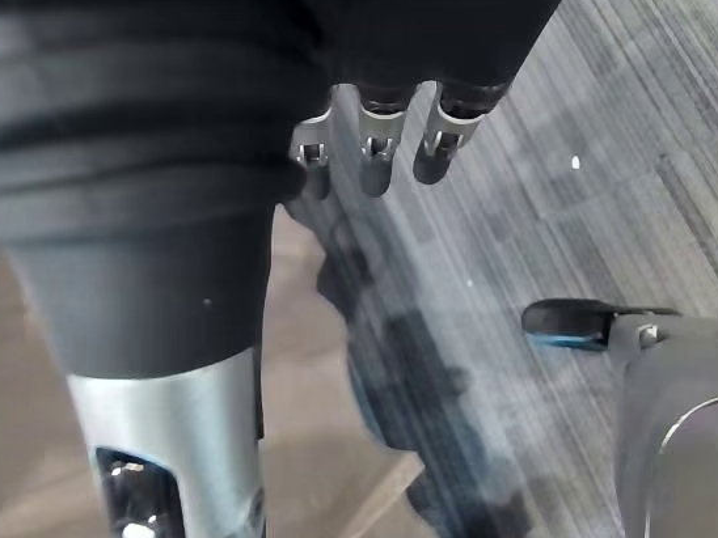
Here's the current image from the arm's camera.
How far back is the point at [591, 423] relative to the point at [173, 529], as seen by the camera in cm?
approx. 50.8 cm

Could you estimate how far the point at [674, 299] is from the camera in cm?
approx. 52.7 cm

Estimate how far from the lens the point at [556, 42] is. Give it in cm.
approx. 59.4 cm

Determine the distance from the point at [691, 41] to the point at [505, 359]. Give it in cm.
approx. 46.8 cm

